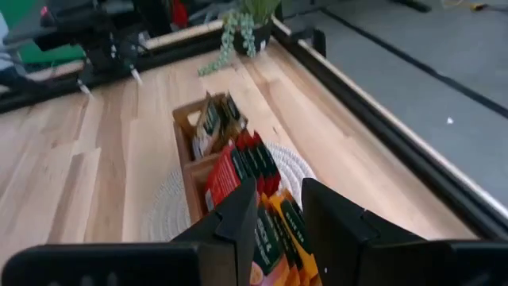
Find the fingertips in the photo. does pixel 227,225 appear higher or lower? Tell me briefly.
In the photo, pixel 227,225 appears lower than the fingertips.
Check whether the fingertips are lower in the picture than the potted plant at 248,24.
Yes.
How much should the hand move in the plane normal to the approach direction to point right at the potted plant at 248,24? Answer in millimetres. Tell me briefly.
Go 31 millimetres left and 94 millimetres up.
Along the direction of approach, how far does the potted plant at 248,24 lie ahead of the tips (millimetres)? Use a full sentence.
Projected onto the approach axis, the distance from the fingertips to the potted plant at 248,24 comes to 423 millimetres.
